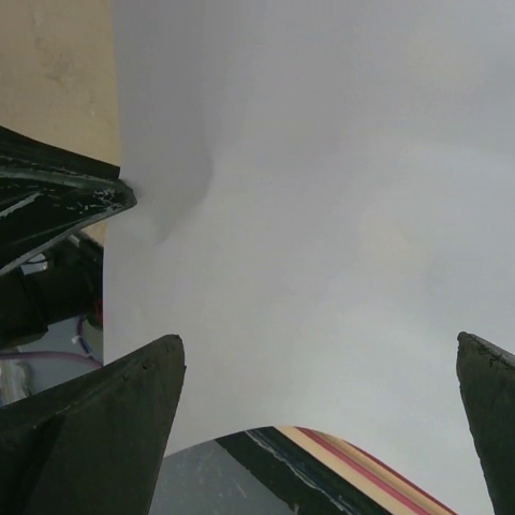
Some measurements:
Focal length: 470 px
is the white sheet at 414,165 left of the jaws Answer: no
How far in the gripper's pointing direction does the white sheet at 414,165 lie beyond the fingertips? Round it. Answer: Approx. 15 cm.
